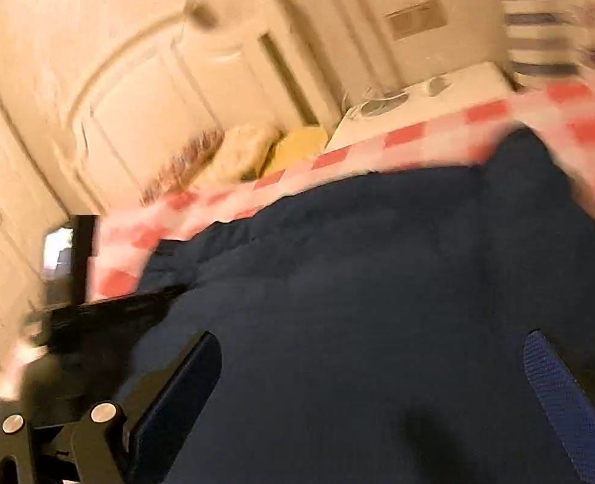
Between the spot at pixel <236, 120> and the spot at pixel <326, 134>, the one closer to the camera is the spot at pixel <326, 134>.
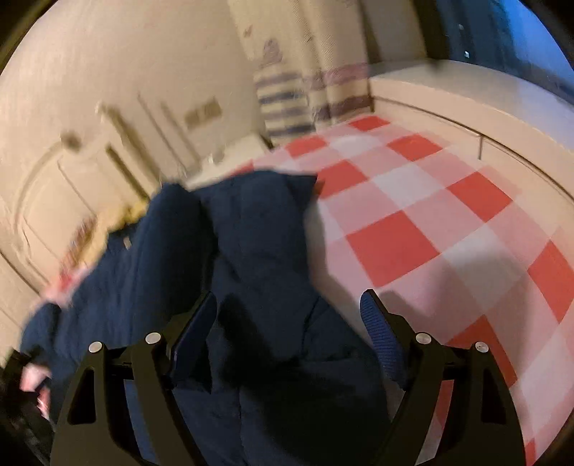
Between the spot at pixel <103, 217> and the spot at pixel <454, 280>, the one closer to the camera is the spot at pixel <454, 280>.
